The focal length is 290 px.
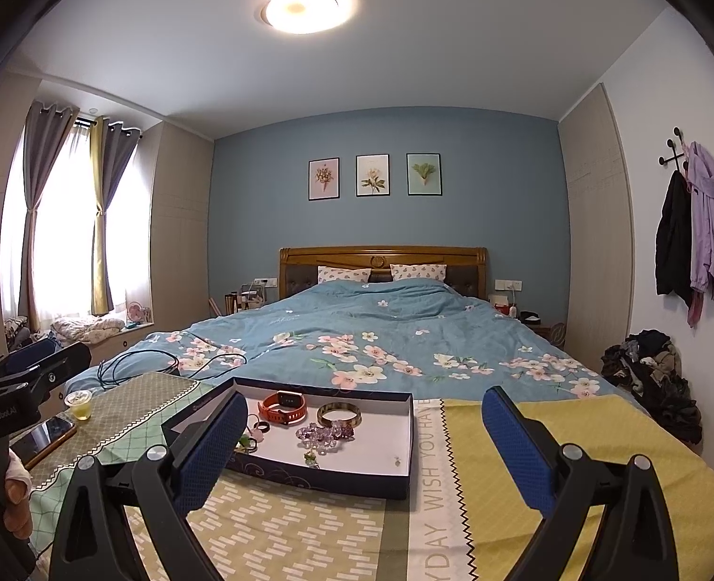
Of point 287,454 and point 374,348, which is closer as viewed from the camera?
point 287,454

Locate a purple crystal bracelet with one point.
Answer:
(326,433)

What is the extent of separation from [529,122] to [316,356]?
9.422 ft

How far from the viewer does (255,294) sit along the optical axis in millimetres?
2723

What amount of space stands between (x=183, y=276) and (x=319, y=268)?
1.403 meters

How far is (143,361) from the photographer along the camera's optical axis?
0.763 metres

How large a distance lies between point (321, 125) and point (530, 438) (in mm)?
3002

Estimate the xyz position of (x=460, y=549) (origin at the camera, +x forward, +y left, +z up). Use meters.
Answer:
(0.150, -0.081, -0.202)

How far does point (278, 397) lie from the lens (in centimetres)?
41.5

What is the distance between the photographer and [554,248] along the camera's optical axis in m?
2.174

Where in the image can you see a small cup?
(79, 404)

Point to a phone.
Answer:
(43, 437)

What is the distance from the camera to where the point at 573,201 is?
6.557ft

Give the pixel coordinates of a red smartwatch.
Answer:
(284,407)

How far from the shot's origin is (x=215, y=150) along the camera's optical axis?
2.787 meters

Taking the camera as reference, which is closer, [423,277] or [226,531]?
[226,531]

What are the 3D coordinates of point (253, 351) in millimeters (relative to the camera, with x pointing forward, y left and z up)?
(1029, 389, -226)

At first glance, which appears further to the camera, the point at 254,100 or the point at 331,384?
the point at 254,100

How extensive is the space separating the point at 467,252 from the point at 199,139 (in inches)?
116.86

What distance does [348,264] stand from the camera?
246.3 cm

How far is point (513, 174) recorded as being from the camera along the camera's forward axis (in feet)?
7.227
